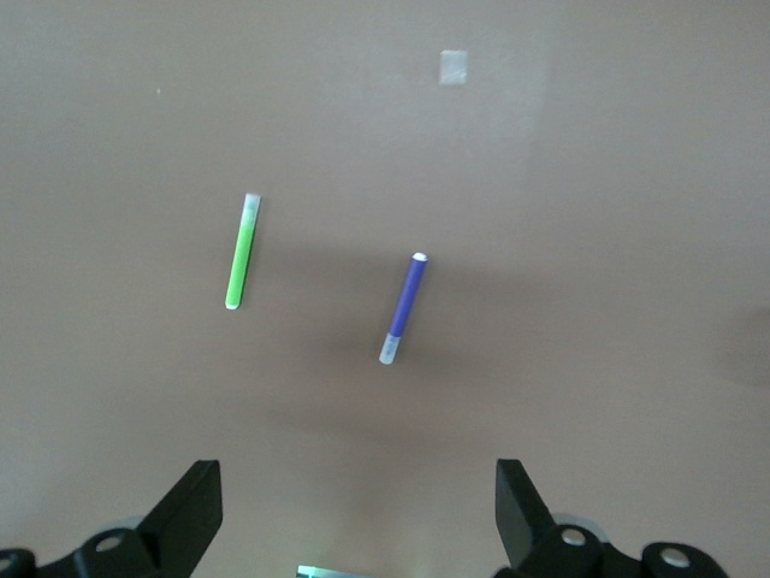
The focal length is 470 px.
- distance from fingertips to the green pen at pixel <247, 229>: 0.392 meters
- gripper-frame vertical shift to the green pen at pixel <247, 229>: 0.102 meters up
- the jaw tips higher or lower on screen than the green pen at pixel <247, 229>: lower
